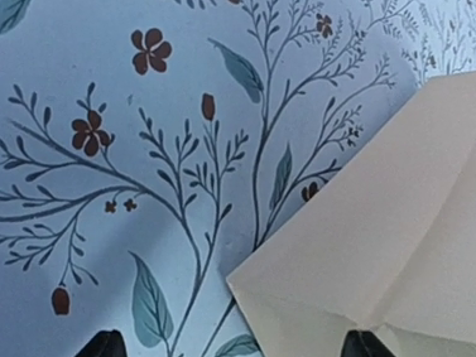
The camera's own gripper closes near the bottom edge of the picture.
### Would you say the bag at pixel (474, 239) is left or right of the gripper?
right

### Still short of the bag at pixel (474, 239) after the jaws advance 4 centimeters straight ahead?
no

